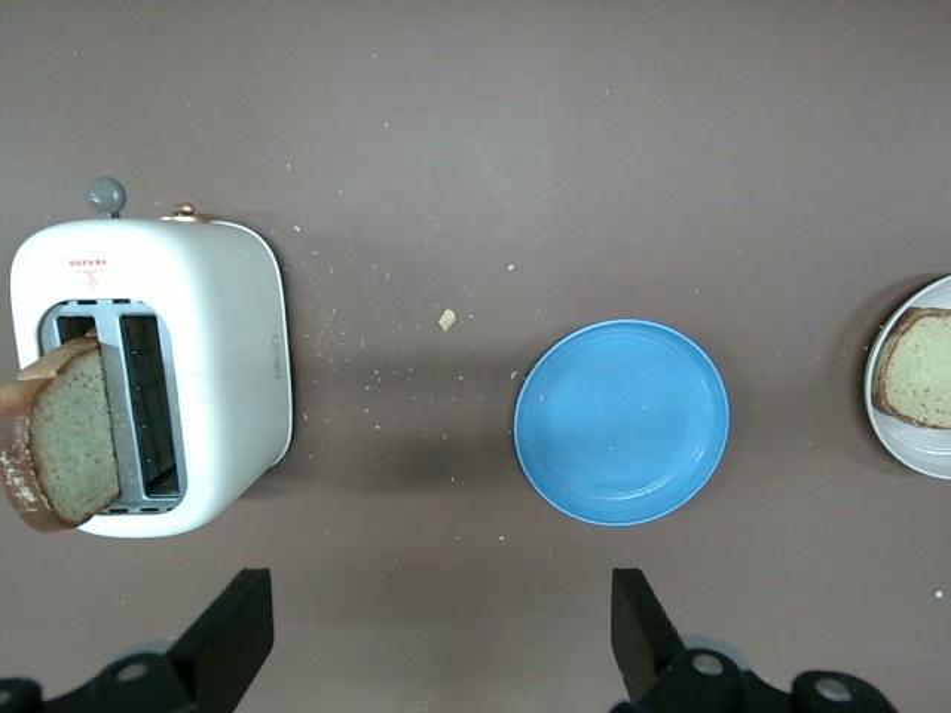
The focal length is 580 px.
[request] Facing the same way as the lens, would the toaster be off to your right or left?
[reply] left
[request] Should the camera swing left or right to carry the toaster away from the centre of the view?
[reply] right
